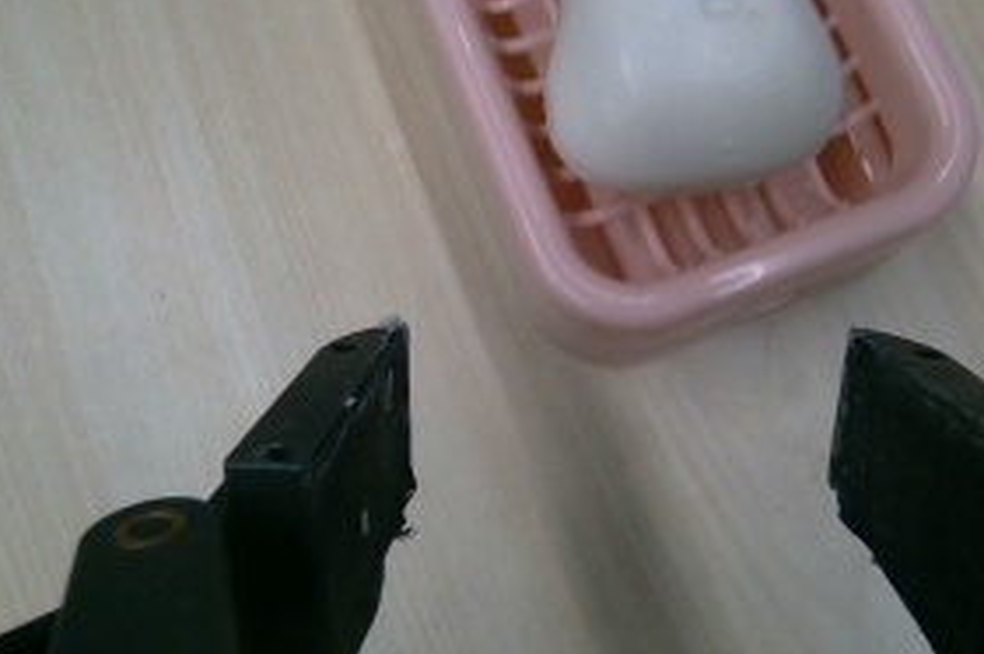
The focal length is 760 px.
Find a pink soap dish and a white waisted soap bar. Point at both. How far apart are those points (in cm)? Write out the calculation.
Pink soap dish: pixel (726, 257), depth ≈ 13.2 cm
White waisted soap bar: pixel (695, 78), depth ≈ 12.2 cm
Offset in the image plane ≈ 2.9 cm
Depth offset = 13.2 - 12.2 = 1.0 cm
Total distance = √(offset in the image plane² + depth offset²) = √(2.9² + 1.0²) = 3.1 cm
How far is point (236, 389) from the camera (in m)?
0.157
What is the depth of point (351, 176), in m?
0.166
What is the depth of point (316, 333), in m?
0.159
